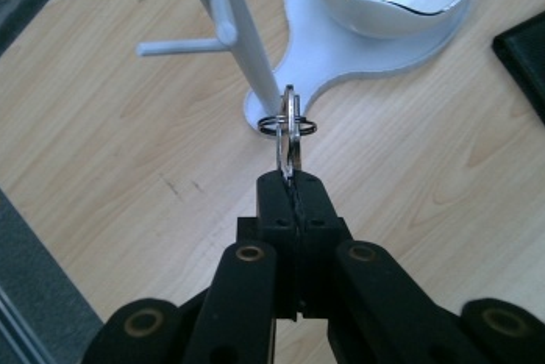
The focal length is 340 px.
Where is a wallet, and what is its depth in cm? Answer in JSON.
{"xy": [537, 49], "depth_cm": 27.5}
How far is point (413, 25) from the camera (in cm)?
25.1
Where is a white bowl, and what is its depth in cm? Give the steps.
Pixel: (381, 14)
Edge pixels: (330, 14), (450, 14)
Size in pixels = 450 - 330 = 120 px
True size ≈ 8.8 cm
Distance from the camera = focal length · true size / size in pixels = 340 · 8.8 / 120 = 24.9 cm
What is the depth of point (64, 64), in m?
0.392
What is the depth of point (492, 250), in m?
0.277
